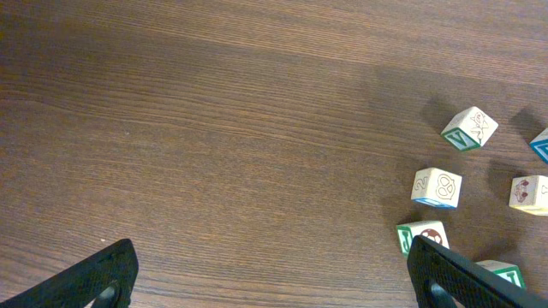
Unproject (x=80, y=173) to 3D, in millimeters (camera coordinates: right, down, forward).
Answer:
(-199, 19, 282)

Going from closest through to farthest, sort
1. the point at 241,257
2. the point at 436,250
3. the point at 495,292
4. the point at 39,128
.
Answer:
the point at 495,292
the point at 436,250
the point at 241,257
the point at 39,128

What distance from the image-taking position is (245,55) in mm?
315

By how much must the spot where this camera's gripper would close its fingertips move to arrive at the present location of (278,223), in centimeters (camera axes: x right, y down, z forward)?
(0.5, 3.5, 18.2)

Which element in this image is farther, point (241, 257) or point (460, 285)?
point (241, 257)

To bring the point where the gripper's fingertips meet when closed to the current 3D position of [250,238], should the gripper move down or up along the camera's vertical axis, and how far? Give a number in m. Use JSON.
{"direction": "down", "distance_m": 0.049}

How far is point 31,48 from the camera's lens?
0.310 meters

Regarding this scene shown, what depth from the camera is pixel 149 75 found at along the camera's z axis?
307 millimetres

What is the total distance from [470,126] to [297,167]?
6.89 inches

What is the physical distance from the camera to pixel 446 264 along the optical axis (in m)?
0.076

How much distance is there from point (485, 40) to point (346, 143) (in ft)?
0.711

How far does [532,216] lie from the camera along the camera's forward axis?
0.285 meters

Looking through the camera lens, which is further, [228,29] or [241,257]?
[228,29]

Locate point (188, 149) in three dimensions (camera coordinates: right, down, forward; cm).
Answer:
(-9.0, -0.6, 29.1)

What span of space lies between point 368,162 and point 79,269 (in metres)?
0.269

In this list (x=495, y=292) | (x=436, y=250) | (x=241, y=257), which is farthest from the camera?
(x=241, y=257)

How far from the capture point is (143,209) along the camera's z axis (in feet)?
0.906

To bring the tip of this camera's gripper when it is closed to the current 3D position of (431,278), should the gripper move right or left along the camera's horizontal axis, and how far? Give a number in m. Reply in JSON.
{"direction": "right", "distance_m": 0.047}

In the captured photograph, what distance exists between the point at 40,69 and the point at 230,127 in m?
0.223

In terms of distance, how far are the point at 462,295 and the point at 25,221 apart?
1.170 feet

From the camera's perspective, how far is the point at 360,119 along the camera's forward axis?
303mm

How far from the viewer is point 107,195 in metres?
0.278

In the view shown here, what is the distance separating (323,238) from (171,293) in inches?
6.06

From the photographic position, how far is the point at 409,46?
1.061 ft

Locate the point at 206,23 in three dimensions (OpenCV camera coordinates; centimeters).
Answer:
(-7.9, -15.3, 32.3)

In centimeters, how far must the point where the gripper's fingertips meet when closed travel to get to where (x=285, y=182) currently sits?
19.1

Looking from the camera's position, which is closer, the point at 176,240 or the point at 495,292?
the point at 495,292
